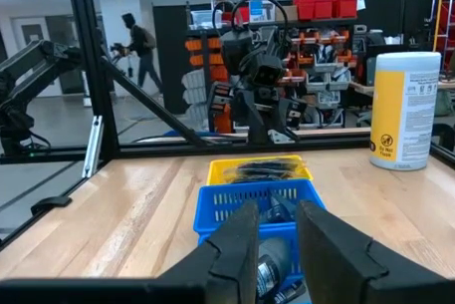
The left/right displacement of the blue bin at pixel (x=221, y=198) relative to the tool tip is 4.3 cm to the left.
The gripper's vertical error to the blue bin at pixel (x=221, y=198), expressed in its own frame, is 15.7 cm down.
